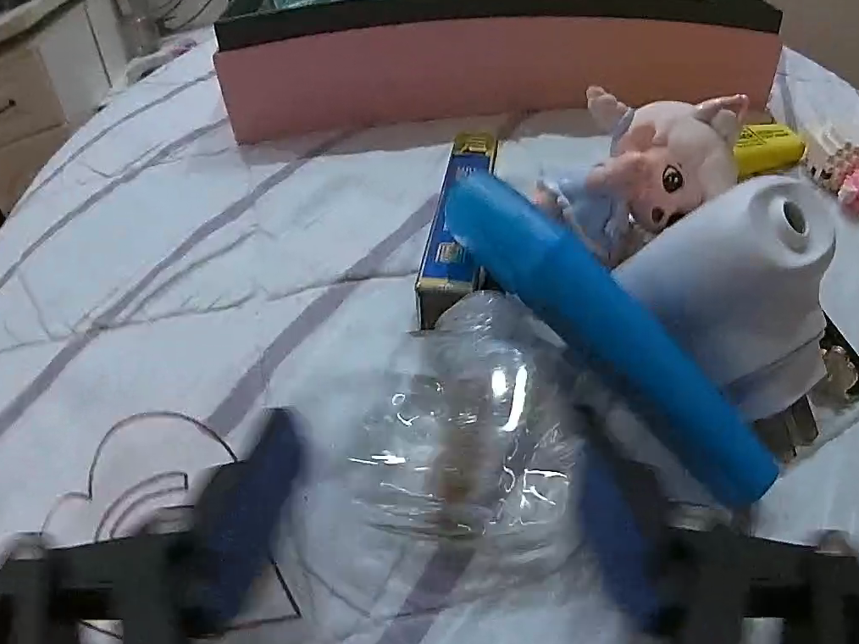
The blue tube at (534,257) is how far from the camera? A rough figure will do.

Depth: 11 cm.

